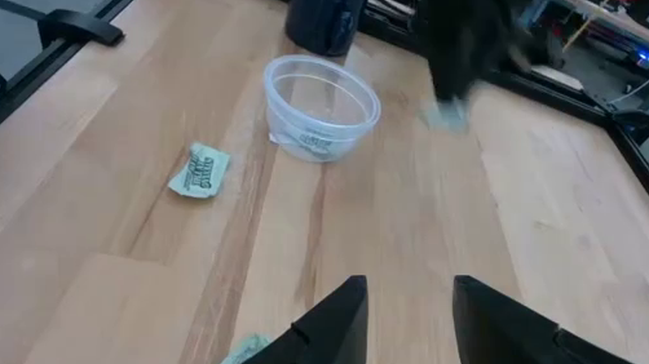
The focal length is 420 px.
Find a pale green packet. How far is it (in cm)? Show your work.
Location: (198, 181)
Edges: (185, 166), (221, 181)
Span in the image = sqrt((221 - 185)^2 + (181 - 166)^2) = 39 px
True span ≈ 2.9 cm
Depth = focal length * true span / span in the image = 420 * 2.9 / 39 = 31.2 cm
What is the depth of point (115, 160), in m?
0.300
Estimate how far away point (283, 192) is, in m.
0.342
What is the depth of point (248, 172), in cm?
34.3
